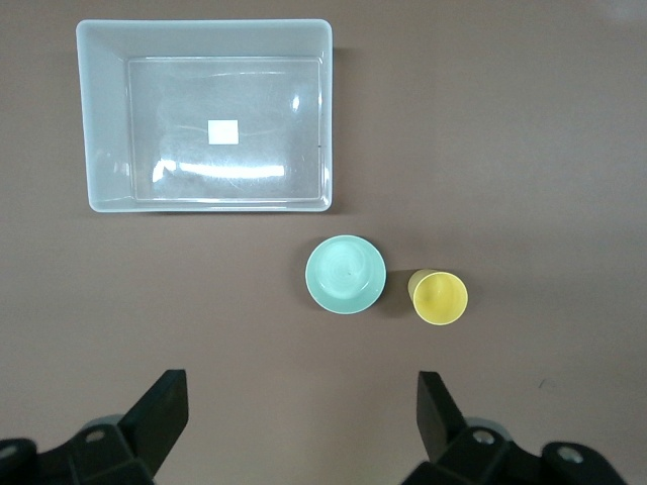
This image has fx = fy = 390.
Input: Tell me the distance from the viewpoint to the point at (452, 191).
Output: 24.1 inches
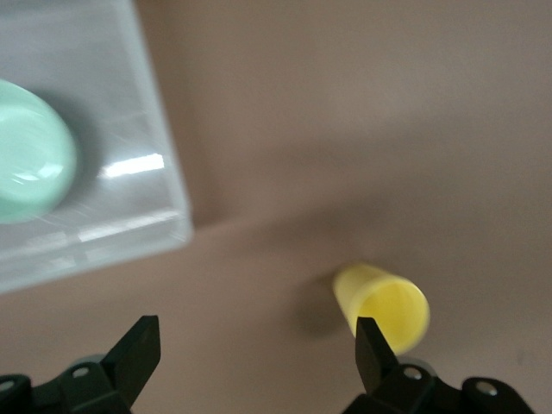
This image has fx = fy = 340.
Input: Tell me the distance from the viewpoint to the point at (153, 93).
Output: 13.0 inches
